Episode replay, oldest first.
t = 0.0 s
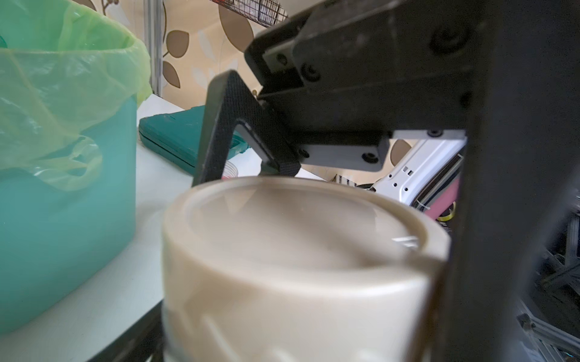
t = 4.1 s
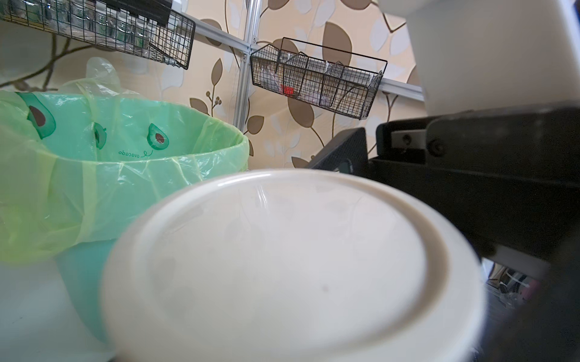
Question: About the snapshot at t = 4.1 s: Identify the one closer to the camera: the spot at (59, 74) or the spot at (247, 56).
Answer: The spot at (59, 74).

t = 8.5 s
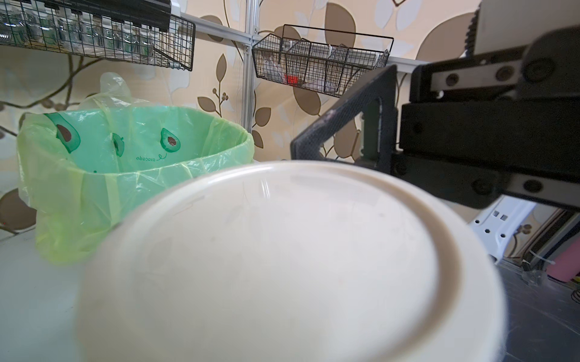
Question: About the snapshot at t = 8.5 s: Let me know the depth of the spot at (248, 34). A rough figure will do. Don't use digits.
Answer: Seventy-four centimetres.

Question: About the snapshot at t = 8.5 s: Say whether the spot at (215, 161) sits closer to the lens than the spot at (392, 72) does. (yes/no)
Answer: No.

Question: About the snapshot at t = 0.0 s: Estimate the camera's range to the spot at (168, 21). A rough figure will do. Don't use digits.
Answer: Sixty-four centimetres.

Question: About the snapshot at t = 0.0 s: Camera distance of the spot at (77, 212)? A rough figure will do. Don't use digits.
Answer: Nineteen centimetres.

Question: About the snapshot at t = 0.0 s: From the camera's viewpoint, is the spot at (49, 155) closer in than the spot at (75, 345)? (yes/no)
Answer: Yes.

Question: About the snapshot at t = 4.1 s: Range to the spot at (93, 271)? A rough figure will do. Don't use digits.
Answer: Twenty centimetres.

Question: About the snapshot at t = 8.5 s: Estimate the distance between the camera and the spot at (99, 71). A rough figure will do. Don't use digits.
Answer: Forty-five centimetres.

